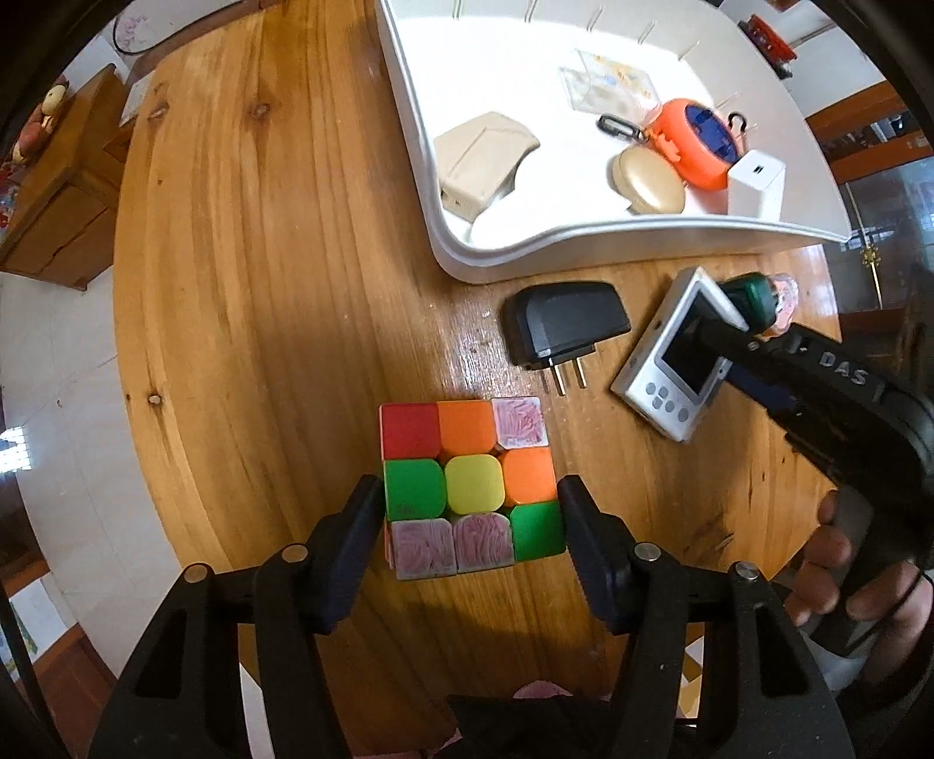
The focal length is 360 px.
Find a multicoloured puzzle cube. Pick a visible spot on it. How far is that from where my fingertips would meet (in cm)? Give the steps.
Where the fingertips would meet: pixel (467, 484), depth ≈ 13.1 cm
Multicoloured puzzle cube: pixel (468, 470), depth ≈ 10.4 cm
Forward = object depth - fingertip depth = 10.4 - 13.1 = -2.7 cm
Right of the fingertips ≈ 0.0 cm
Down from the fingertips ≈ -1.1 cm
Total distance = √(forward² + right² + down²) = √((-2.7)² + 0.0² + (-1.1)²) = 2.9 cm
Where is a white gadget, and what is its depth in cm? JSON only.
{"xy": [669, 383], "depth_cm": 16.7}
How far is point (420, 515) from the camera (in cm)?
9.7
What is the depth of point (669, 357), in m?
0.17
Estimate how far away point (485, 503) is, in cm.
10.1
